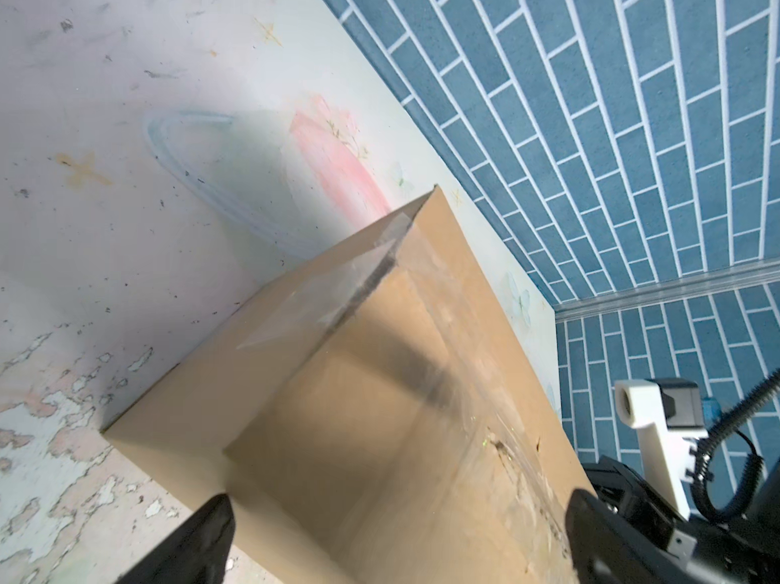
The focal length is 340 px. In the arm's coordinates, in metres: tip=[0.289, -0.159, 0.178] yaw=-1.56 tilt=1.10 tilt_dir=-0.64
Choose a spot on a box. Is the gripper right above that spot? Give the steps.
Box: at (358, 407)
Spot straight below the gripper: (389, 506)
Gap right in the picture ≈ -0.013 m
Gap up in the picture ≈ 0.025 m
Picture right, in the arm's axes = (cos(yaw), sin(yaw)) = (cos(-1.56), sin(-1.56)) = (0.011, -1.000)
Picture up, in the arm's axes = (-sin(yaw), cos(yaw)) = (1.000, 0.011)
Move = gap right × picture right + gap up × picture up = -0.013 × (0.011, -1.000) + 0.025 × (1.000, 0.011) = (0.025, 0.013) m
Target = tip + move = (0.289, -0.159) + (0.025, 0.013) = (0.314, -0.146) m
Distance to move = √(0.025² + 0.013²) = 0.028 m
Lined up (within 0.02 m)? 0.028 ≥ 0.02, so no
